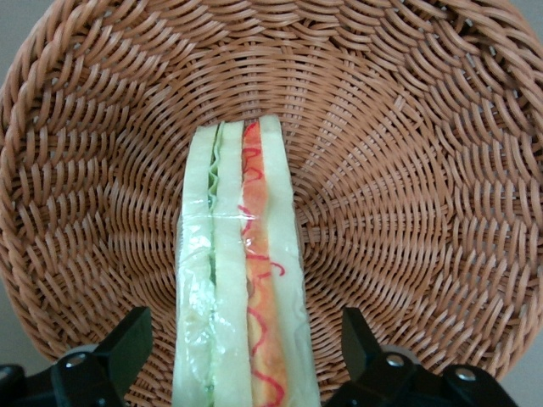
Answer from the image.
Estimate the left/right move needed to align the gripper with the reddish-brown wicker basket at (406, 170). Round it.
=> For the reddish-brown wicker basket at (406, 170): 9 cm right.
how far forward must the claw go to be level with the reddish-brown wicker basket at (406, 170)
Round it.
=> Something like 4 cm.
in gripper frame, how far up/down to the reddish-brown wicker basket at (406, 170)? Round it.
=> In the end effector's frame, the vertical correction needed to align with the reddish-brown wicker basket at (406, 170) is 7 cm up.
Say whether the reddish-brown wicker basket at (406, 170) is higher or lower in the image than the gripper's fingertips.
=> In the image, the reddish-brown wicker basket at (406, 170) appears higher than the gripper's fingertips.
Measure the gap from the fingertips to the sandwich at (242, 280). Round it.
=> The gap is 5 cm.
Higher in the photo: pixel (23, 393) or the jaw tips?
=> In the photo, the jaw tips appear higher than pixel (23, 393).
